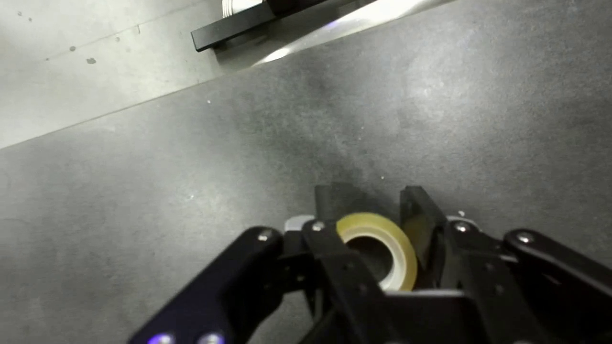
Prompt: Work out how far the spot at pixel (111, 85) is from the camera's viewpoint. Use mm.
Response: 1200

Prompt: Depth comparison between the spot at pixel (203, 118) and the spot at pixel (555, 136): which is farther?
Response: spot at pixel (203, 118)

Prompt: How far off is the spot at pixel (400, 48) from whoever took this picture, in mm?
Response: 174

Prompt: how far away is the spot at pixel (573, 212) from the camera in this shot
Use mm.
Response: 158

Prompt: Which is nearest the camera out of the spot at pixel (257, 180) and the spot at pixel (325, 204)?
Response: spot at pixel (325, 204)

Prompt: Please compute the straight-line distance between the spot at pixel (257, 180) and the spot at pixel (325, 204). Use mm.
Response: 53

